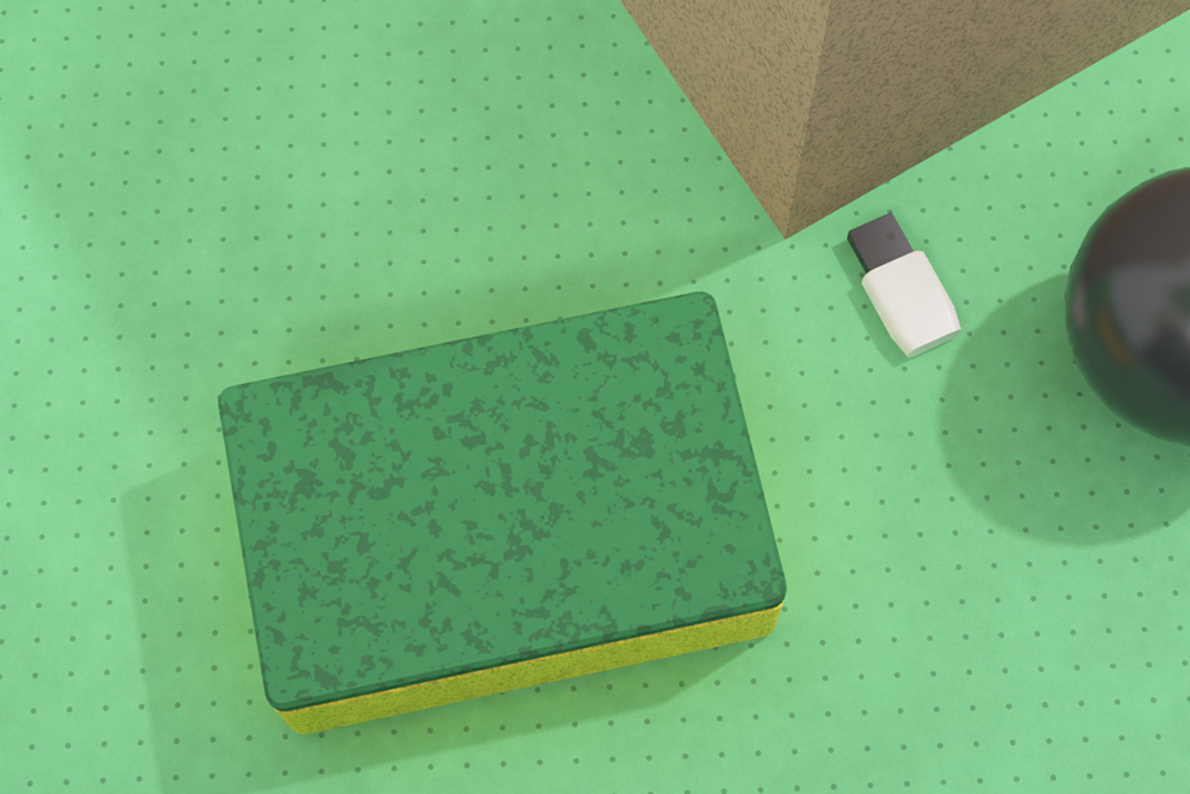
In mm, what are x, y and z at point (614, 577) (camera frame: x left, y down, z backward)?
(-4, 39, -443)

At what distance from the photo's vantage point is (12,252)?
507 millimetres

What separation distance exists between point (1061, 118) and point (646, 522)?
15.9 cm

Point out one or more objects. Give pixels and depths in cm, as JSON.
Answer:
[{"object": "sponge", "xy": [498, 512], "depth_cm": 44.8}]

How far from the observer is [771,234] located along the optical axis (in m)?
0.506

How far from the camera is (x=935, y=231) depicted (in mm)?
506

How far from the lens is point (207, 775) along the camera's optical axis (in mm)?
465

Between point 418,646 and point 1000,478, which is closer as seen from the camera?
point 418,646

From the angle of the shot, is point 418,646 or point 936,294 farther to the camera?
point 936,294

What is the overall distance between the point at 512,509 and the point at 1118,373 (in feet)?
0.446

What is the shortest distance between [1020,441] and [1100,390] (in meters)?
0.032

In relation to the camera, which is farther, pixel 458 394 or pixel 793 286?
pixel 793 286

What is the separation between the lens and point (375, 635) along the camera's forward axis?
43.9 centimetres

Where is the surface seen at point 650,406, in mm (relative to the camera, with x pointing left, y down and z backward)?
(-12, 2, -455)

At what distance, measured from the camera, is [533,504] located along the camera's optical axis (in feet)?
1.470

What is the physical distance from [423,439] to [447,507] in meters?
0.017

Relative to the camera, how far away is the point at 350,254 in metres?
0.506

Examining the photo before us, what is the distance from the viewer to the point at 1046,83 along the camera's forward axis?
513 mm
